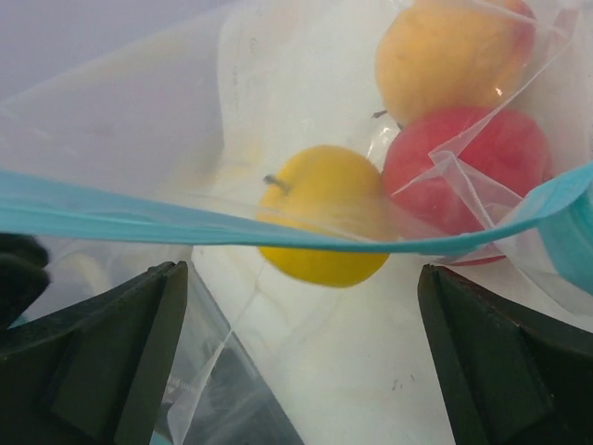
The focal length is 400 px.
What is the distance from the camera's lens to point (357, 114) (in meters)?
0.334

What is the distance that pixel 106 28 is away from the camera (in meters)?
0.441

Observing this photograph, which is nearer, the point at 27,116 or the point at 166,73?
the point at 27,116

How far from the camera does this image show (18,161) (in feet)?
1.444

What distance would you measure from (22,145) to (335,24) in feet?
1.157

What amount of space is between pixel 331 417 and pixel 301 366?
0.170 feet

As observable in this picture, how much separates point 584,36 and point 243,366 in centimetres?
38.7

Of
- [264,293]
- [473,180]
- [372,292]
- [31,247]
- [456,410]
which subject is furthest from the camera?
[264,293]

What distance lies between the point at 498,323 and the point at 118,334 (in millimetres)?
89

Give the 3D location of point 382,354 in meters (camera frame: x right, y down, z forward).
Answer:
(0.062, 0.094, 0.284)

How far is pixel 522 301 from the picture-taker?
0.212 meters

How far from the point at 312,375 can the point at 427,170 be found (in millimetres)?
229

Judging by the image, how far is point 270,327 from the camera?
40.0 centimetres

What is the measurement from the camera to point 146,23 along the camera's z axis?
1.507 ft

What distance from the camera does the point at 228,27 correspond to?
0.481 metres

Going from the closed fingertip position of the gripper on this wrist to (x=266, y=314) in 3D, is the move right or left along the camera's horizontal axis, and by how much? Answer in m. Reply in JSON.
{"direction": "left", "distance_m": 0.032}

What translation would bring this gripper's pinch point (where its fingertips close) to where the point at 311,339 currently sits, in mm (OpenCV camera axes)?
(11, 83, 198)

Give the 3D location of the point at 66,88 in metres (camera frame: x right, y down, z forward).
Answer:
(-0.251, -0.146, 0.445)

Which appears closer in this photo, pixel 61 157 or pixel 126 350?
pixel 126 350

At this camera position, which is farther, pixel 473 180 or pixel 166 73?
pixel 166 73

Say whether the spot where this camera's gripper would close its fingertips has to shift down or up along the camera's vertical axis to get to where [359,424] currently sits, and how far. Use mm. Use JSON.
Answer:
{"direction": "down", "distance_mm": 130}

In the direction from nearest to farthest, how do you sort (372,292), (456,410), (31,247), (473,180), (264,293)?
(31,247)
(456,410)
(473,180)
(372,292)
(264,293)

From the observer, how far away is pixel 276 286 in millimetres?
400

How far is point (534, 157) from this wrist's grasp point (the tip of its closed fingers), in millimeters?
116

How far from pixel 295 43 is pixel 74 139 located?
26.9 cm

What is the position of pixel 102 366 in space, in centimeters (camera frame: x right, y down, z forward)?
(-4.3, 3.2, 9.0)

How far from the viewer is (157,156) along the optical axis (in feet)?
1.612
